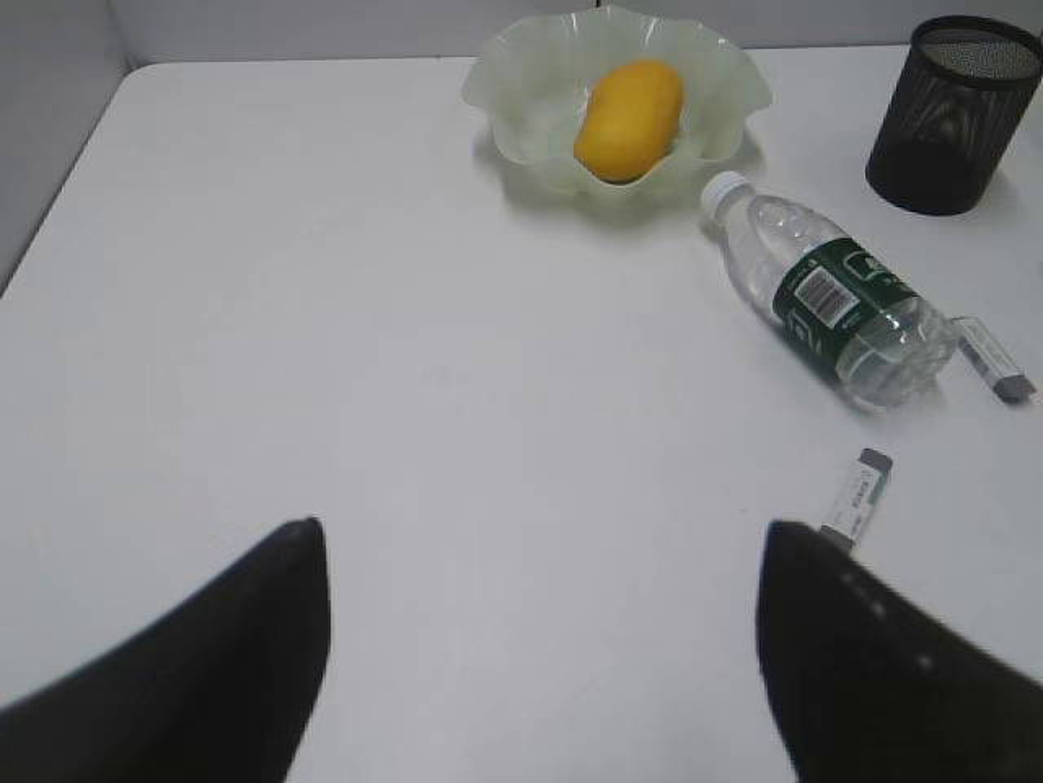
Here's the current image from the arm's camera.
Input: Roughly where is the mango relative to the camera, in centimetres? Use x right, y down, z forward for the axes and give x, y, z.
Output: (7.2, -15.5, 54.0)
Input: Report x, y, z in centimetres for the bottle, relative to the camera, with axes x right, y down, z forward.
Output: (15.4, -4.9, 44.0)
